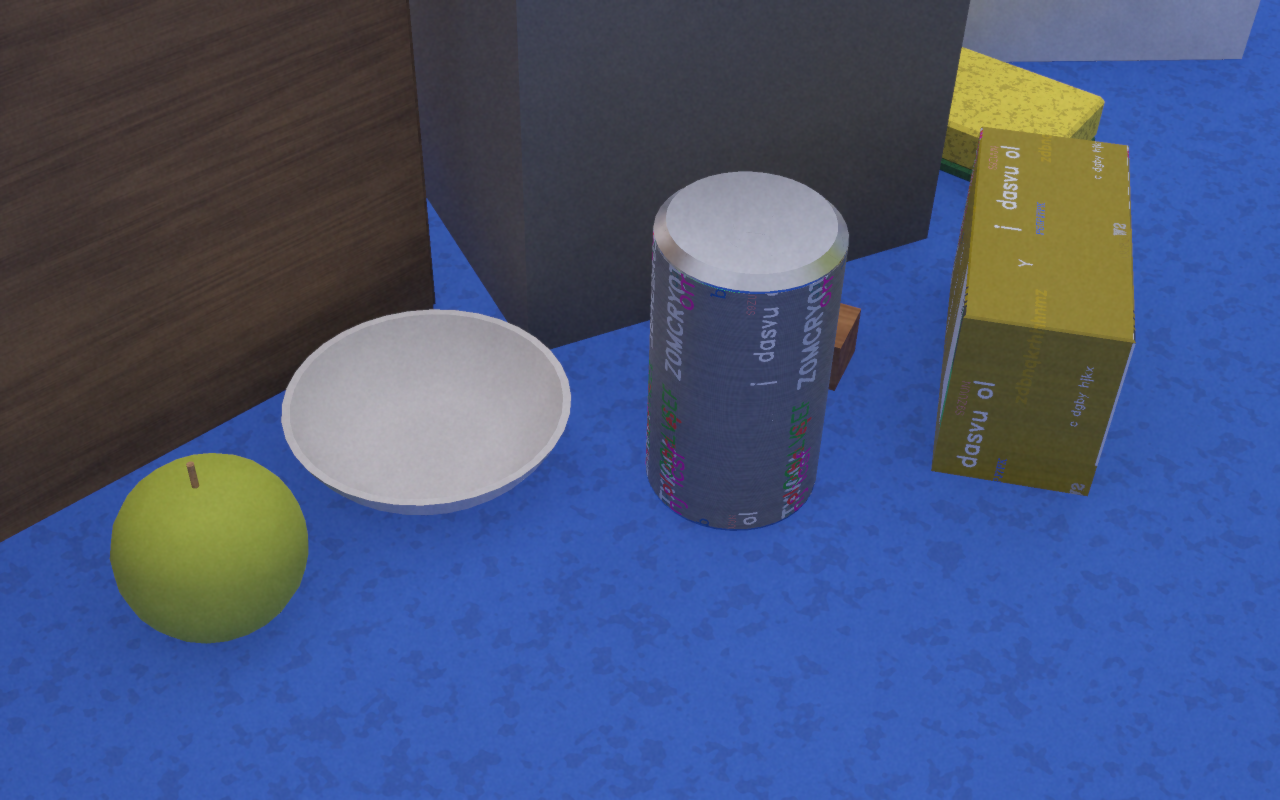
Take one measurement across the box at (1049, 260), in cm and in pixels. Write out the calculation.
True span ≈ 14.8 cm
Endpoints: (1020, 485), (1066, 137)
Span in the image = √((1066 - 1020)² + (485 - 137)²) = 351 px
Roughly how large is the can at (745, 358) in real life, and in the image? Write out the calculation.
True span ≈ 13.2 cm
Endpoints: (738, 530), (753, 172)
Span in the image = √((753 - 738)² + (530 - 172)²) = 358 px
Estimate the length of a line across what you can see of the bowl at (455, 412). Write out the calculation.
True span ≈ 10.8 cm
Endpoints: (282, 412), (569, 412)
Span in the image = 569 - 282 = 287 px
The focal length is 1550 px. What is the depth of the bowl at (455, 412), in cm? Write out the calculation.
Depth = focal length · true span / span in the image = 1550 · 10.8 / 287 = 58.3 cm
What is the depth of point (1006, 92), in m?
0.763
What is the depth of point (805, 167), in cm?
65.7
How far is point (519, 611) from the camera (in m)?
0.553
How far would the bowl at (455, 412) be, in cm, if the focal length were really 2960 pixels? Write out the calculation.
Depth = focal length · true span / span in the image = 2960 · 10.8 / 287 = 111.4 cm
